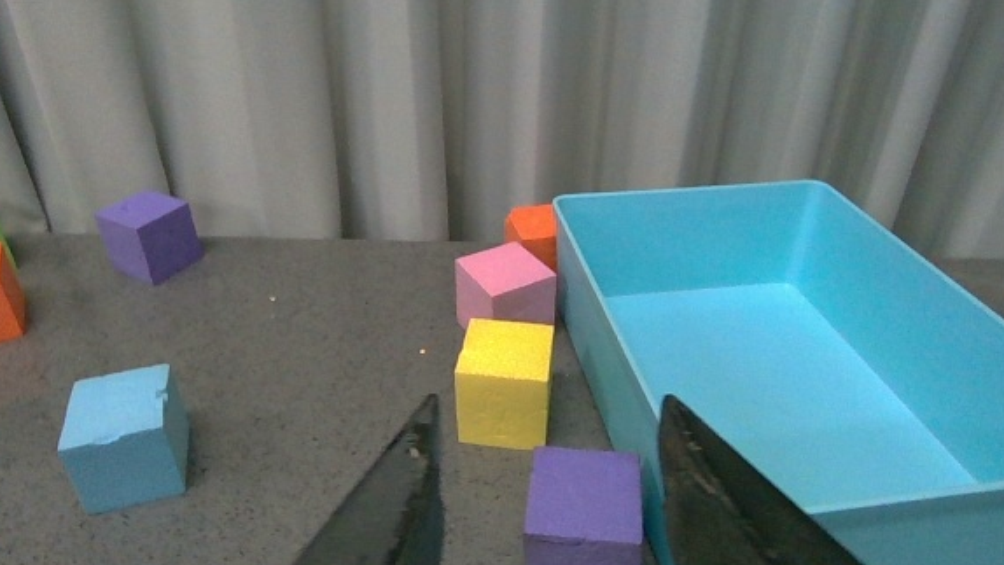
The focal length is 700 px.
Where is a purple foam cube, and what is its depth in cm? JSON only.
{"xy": [149, 235], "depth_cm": 61.9}
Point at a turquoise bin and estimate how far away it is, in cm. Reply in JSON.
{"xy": [766, 305], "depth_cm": 60.3}
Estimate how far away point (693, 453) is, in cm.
8.5
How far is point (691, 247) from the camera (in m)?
0.603
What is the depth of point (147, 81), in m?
0.653
